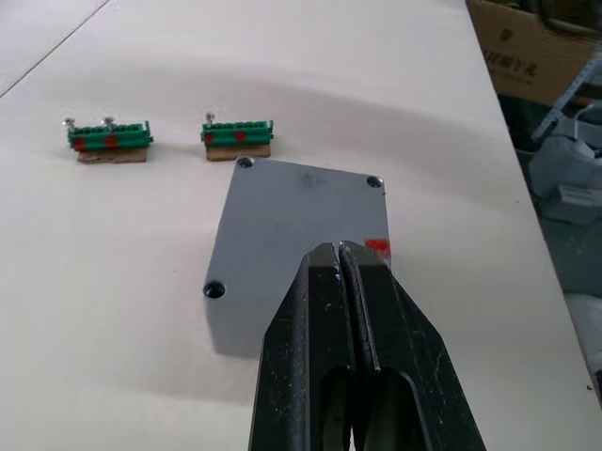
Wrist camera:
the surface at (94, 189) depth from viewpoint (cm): 22.5
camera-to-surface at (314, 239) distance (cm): 14.7
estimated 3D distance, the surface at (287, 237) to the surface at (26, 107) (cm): 23.7
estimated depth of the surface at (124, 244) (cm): 20.4
